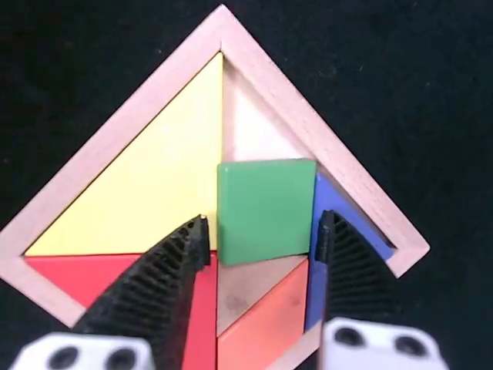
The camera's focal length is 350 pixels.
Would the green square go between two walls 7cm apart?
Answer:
Yes
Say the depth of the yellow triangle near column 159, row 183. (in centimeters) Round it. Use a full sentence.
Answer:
The camera is separated from the yellow triangle near column 159, row 183 by 13cm.
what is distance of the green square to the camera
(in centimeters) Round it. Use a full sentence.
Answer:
The green square sits 13cm from the camera.
